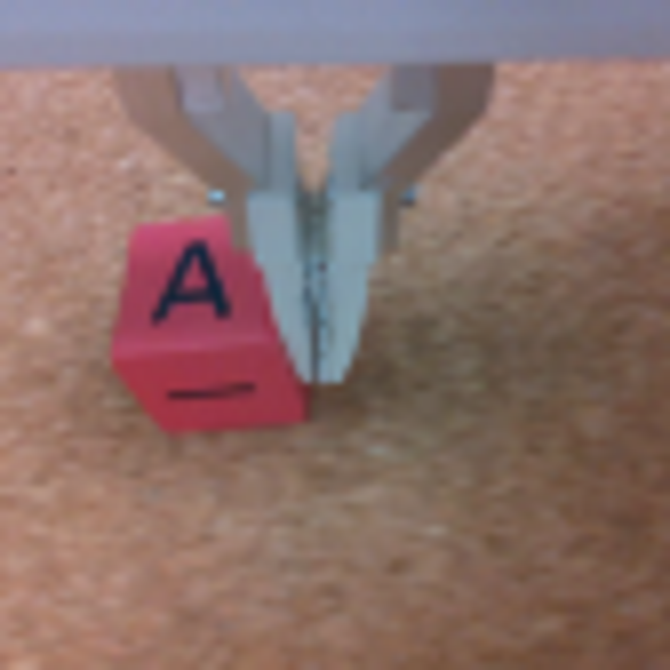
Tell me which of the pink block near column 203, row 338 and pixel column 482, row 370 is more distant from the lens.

pink block near column 203, row 338

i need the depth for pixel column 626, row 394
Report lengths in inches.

7.2

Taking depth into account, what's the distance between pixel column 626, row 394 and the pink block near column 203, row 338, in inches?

4.6

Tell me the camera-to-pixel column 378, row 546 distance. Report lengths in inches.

6.8

